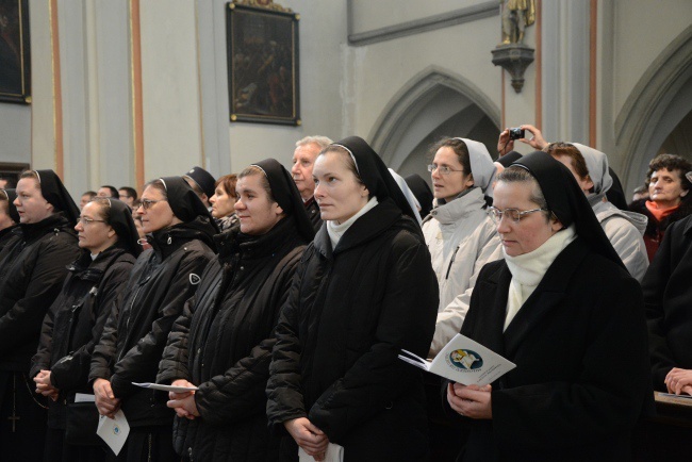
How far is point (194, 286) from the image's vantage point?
4.61 metres

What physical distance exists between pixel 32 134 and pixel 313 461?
10.3 m

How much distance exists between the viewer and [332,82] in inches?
630

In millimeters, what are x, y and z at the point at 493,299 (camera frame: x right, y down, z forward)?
(473, 220, 3006)

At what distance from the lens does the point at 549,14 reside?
1202 cm

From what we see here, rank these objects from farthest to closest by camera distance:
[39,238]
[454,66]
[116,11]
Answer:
[454,66]
[116,11]
[39,238]

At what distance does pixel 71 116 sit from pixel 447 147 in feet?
28.9

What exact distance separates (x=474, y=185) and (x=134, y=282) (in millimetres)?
1872

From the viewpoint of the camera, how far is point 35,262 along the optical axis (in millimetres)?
5820

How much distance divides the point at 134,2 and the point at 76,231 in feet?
21.5

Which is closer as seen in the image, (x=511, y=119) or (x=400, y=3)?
(x=511, y=119)

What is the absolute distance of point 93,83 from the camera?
39.4ft

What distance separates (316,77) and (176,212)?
1114 cm

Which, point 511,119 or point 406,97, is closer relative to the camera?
point 511,119

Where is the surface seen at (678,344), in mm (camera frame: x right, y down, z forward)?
(1249, 426, 3521)

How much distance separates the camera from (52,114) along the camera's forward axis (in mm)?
12539

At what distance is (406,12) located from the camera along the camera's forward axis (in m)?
15.2

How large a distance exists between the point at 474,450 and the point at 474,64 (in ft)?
38.6

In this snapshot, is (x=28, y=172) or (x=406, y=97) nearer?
(x=28, y=172)

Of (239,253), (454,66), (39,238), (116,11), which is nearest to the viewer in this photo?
(239,253)

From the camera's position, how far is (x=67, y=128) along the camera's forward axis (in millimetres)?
12141

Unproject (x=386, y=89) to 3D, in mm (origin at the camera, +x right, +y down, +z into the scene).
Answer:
(684, -2355, 15656)

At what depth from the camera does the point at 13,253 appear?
6.19 m
